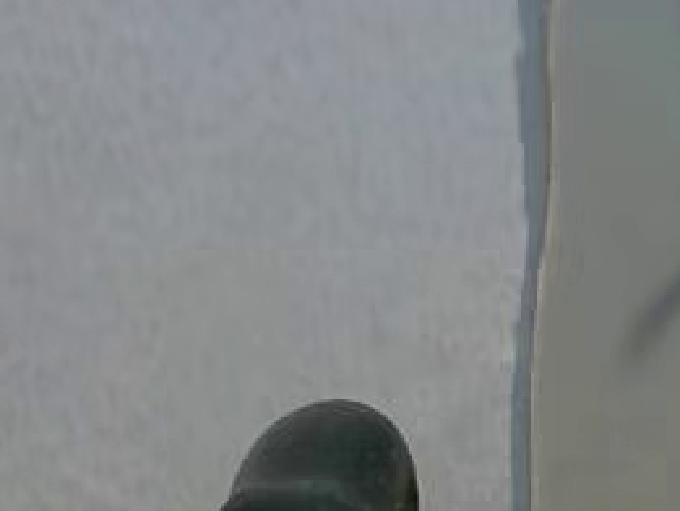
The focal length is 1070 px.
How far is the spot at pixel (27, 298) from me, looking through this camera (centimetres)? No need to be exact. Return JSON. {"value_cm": 20}
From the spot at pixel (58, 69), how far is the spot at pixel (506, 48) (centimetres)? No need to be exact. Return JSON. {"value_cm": 8}
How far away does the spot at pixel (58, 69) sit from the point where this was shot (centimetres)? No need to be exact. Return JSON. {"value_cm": 20}
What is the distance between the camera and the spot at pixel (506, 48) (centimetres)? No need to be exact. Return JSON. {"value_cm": 20}
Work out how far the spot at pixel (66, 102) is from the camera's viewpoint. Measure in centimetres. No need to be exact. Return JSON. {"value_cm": 20}
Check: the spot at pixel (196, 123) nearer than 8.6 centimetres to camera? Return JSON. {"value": false}
